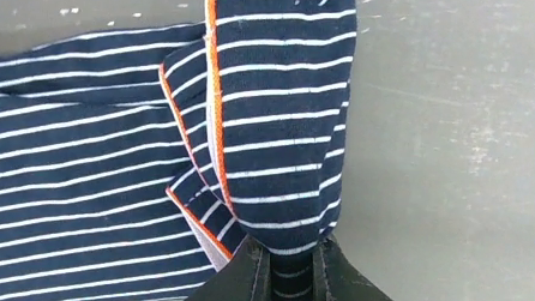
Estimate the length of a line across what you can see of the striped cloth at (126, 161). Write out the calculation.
Physical size ≈ 9.4 cm
Edge pixels: (124, 300), (128, 30)
Size in pixels = √((128 − 124)² + (300 − 30)²) = 270 px
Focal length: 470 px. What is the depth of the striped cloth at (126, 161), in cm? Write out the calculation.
Distance from the camera = focal length × physical size / size in pixels = 470 × 9.4 / 270 = 16.4 cm
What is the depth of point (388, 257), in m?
0.161
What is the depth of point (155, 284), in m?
0.165
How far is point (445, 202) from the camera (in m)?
0.153
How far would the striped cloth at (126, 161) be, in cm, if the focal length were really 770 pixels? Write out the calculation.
Distance from the camera = focal length × physical size / size in pixels = 770 × 9.4 / 270 = 26.8 cm
